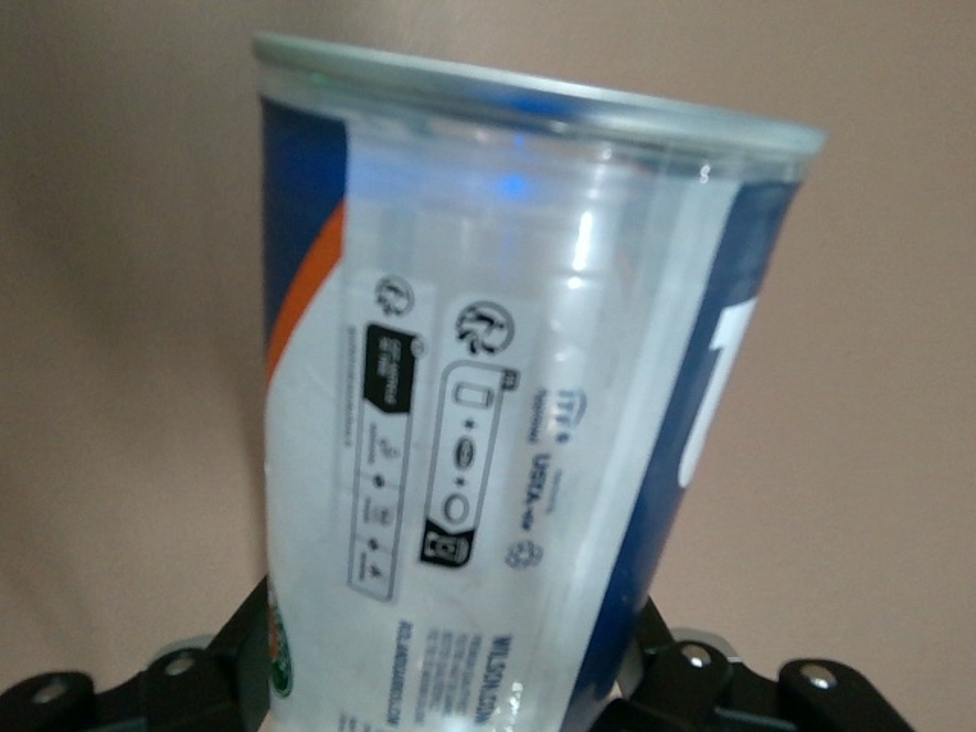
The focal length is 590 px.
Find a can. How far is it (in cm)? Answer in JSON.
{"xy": [504, 414], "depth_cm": 8.6}
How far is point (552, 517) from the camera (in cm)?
9.4
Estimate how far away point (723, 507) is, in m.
0.261
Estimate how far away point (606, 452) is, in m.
0.094
